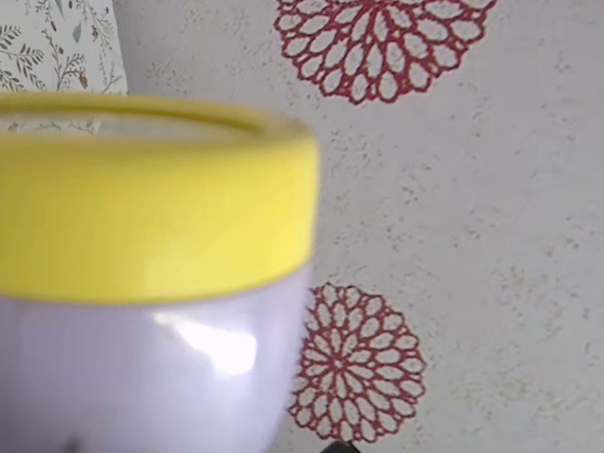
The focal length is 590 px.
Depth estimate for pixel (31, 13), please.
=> Around 18.6 in
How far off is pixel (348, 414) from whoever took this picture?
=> Around 28.7 in
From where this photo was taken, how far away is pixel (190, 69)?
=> Around 27.9 in
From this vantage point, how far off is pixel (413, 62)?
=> Around 26.7 in
